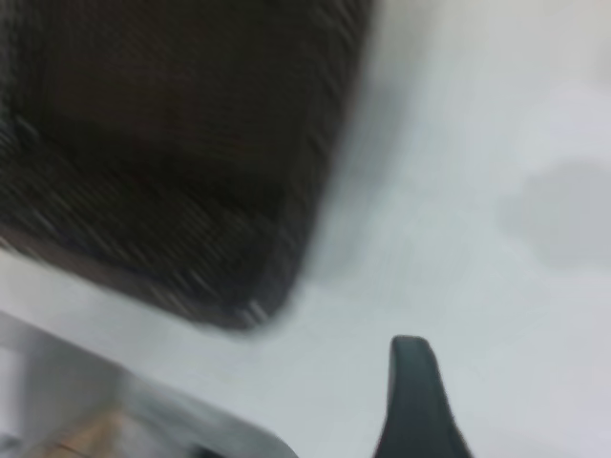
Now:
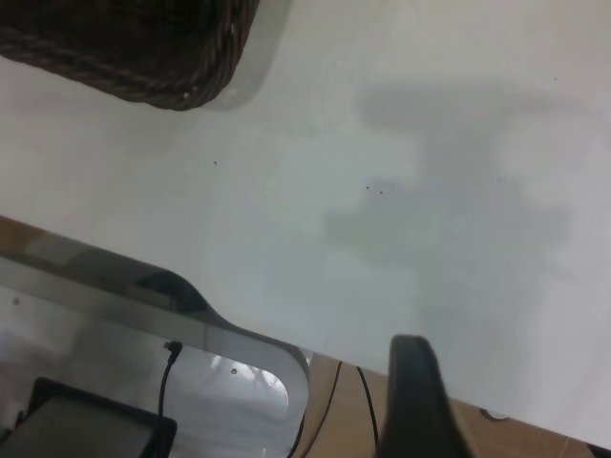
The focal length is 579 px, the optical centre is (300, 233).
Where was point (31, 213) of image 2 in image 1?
[147, 366]
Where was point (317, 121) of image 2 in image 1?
[414, 292]
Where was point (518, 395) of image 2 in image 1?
out of view
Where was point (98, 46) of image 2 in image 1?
[170, 255]
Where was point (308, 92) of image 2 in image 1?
[403, 261]
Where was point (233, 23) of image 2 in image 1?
[285, 249]
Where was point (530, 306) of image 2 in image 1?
out of view
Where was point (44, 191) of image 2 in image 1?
[156, 347]
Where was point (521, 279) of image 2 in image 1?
out of view
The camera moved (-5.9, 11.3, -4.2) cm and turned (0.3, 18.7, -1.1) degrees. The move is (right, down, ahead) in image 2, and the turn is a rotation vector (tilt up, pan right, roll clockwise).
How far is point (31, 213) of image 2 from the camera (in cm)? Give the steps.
Match in image 1: (147, 366)
Lens distortion: small
Without the rotation = (147, 366) rotated by (-0.3, -18.7, 1.1) degrees = (-87, 385)
Shift in y = 385 − 213 = 172 px
Pixels from centre = 385 − 233 = 152 px
Depth = (focal length × move down − pixels from centre × move ahead) ÷ shift = (579 × 11.3 − 152 × (-4.2)) ÷ 172 = (6542.7 − (-638.4)) ÷ 172 = 7181.1 ÷ 172 = 41.8 cm
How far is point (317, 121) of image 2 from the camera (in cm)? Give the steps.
Match in image 1: (414, 292)
Lens distortion: small
Without the rotation = (414, 292) rotated by (-0.3, -18.7, 1.1) degrees = (222, 295)
Shift in y = 295 − 121 = 174 px
Pixels from centre = 295 − 233 = 62 px
Depth = (focal length × move down − pixels from centre × move ahead) ÷ shift = (579 × 11.3 − 62 × (-4.2)) ÷ 174 = (6542.7 − (-260.4)) ÷ 174 = 6803.1 ÷ 174 = 39.1 cm
